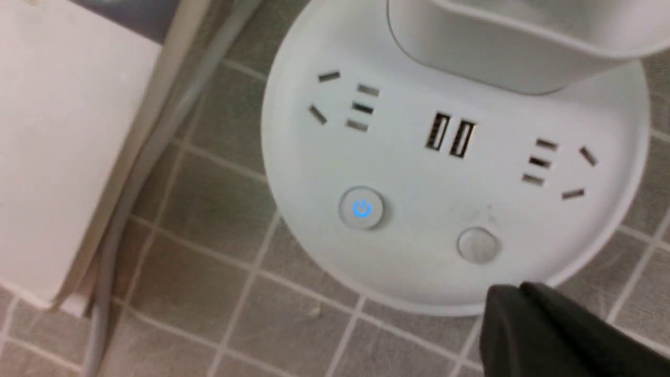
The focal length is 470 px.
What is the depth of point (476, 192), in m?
0.167
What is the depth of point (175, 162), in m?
0.205
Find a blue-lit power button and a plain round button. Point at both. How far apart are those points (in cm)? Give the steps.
Blue-lit power button: pixel (361, 209), depth: about 16.9 cm
Plain round button: pixel (477, 244), depth: about 16.9 cm
Difference across the image: about 4.3 cm
Depth difference = 16.9 - 16.9 = 0.0 cm
Straight-line distance = sqrt(difference across the image^2 + depth difference^2) = sqrt(4.3^2 + 0.0^2) = 4.3 cm
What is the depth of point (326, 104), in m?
0.167
